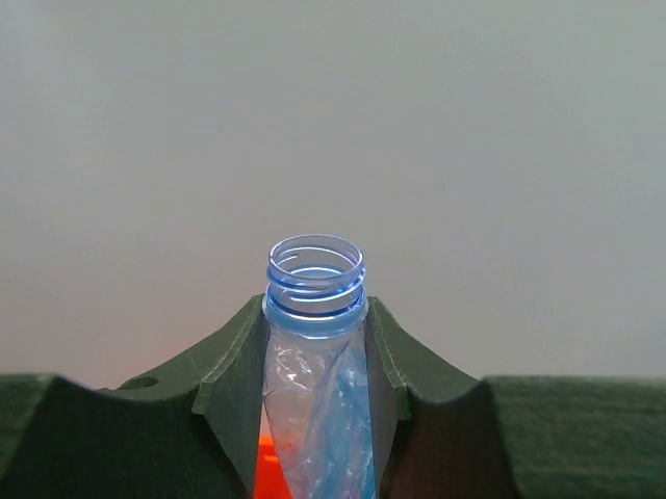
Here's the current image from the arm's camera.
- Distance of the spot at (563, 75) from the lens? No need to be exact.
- around 18 inches
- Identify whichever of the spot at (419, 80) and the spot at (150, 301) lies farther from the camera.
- the spot at (150, 301)
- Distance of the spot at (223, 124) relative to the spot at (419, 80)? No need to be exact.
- around 9 inches
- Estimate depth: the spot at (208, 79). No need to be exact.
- around 18 inches
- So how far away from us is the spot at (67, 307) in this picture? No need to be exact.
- around 21 inches
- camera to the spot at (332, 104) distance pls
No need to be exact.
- around 19 inches
